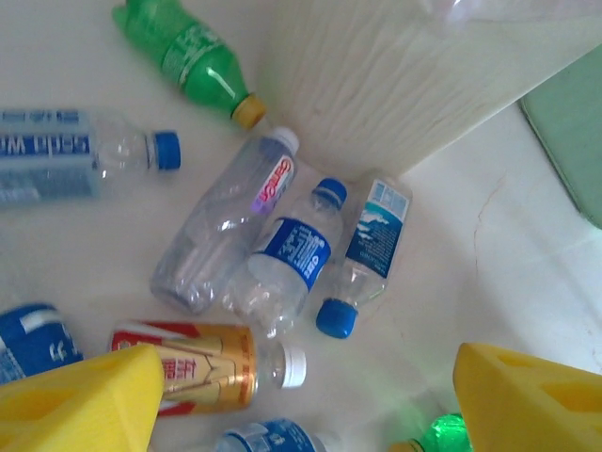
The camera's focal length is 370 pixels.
The displacement from the fingertips to the gold-labelled bottle located at 202,368 in the end-effector frame is 6cm to the left, 11cm down and 10cm forward.
Aligning the TCP with the white-capped bottle located at 227,236 requires a shift to the left.
The side of the gripper that the teal-labelled bottle located at 369,247 is on is the right.
Measured from the fingertips, the dark-blue-labelled bottle located at 293,252 is 19cm away.
As far as I can tell, the teal-labelled bottle located at 369,247 is 31cm from the camera.
For the fingertips to be even with the white-capped bottle located at 227,236, the arm must advance 18cm.
